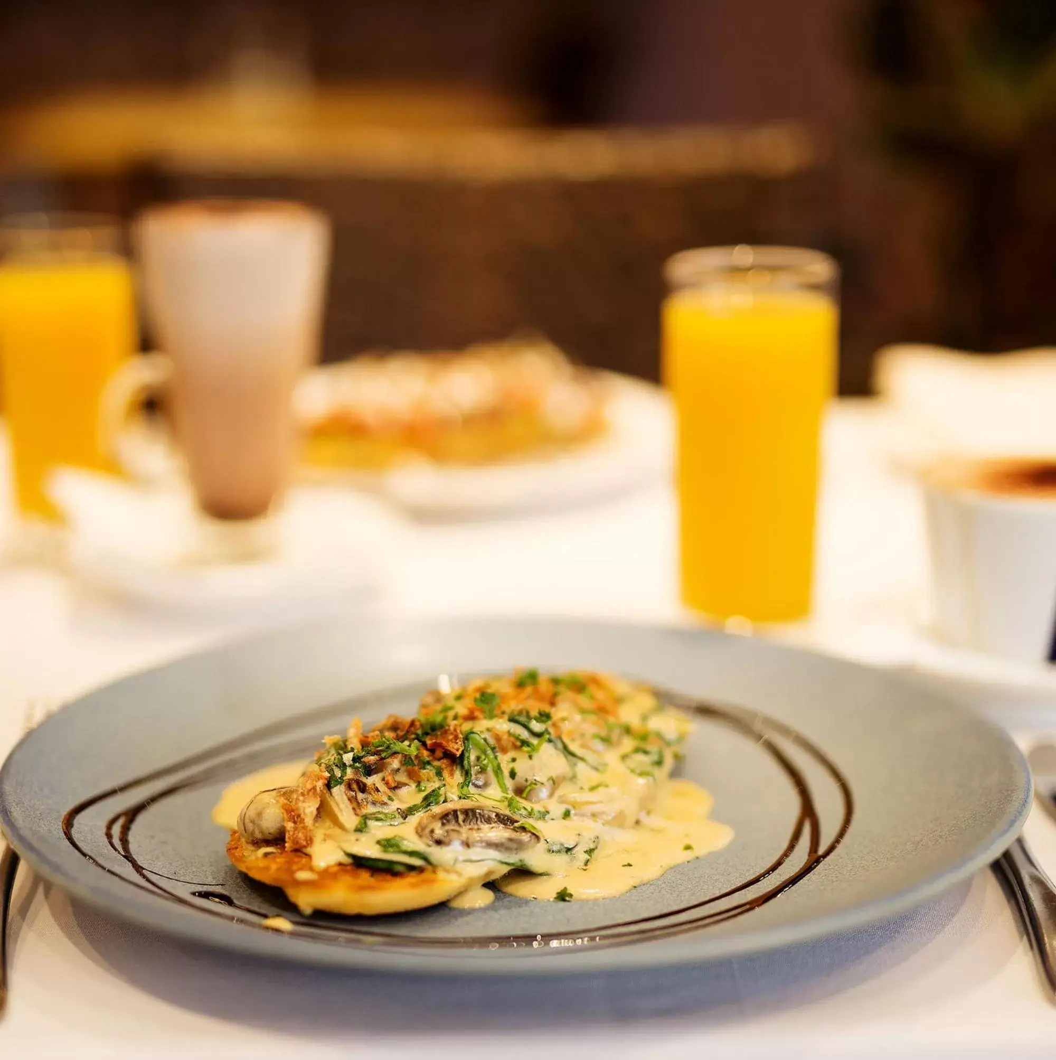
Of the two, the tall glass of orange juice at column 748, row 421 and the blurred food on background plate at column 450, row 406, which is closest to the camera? The tall glass of orange juice sits closer.
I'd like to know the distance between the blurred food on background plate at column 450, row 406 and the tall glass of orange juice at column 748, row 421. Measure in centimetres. 28.9 cm
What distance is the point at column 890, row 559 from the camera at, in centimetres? It's roughly 83.6 cm from the lens.
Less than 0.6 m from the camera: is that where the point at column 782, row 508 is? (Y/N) N
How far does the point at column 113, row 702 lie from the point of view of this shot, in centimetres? The camera is 64.0 cm from the point at column 113, row 702.
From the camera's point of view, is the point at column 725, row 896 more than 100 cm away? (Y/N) N
